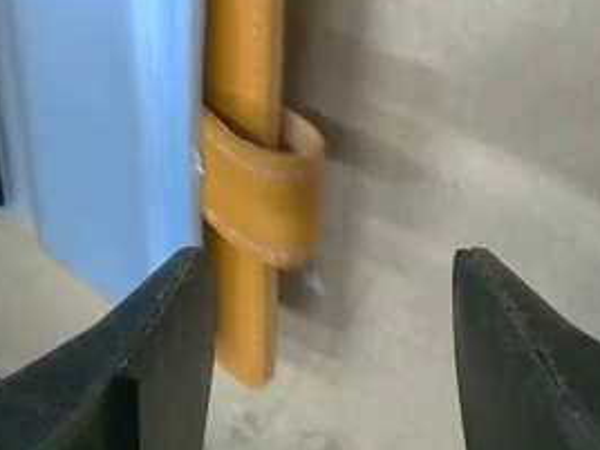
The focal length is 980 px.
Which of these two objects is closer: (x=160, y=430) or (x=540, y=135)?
(x=160, y=430)

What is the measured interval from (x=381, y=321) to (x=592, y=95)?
2.75 inches

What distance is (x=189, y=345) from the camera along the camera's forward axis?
0.12 metres

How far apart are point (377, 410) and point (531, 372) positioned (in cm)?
12.4

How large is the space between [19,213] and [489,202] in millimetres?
123

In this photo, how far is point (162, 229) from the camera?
0.19 metres

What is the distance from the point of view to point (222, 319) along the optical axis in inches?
7.83

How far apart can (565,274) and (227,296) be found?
0.216 ft

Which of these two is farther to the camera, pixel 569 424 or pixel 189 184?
pixel 189 184

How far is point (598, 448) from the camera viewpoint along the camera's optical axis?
7.4 cm

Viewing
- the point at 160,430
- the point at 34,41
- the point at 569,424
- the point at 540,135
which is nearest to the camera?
the point at 569,424

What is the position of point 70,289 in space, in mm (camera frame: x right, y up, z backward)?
(-61, -17, -263)

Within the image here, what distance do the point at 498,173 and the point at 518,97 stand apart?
0.01 meters

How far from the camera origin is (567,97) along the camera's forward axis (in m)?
0.16

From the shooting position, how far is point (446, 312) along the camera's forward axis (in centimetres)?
19.2

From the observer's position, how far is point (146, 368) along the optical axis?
98mm

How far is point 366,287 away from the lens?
0.20 m

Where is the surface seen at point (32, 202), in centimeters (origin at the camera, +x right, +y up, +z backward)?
(-6.3, 0.6, -23.3)

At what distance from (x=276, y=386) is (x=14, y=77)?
0.09m

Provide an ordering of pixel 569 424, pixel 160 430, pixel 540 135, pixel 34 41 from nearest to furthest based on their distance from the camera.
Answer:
pixel 569 424 < pixel 160 430 < pixel 540 135 < pixel 34 41

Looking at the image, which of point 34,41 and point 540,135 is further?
point 34,41

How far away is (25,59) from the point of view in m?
0.21

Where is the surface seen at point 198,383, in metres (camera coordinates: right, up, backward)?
(-0.013, -0.021, -0.131)
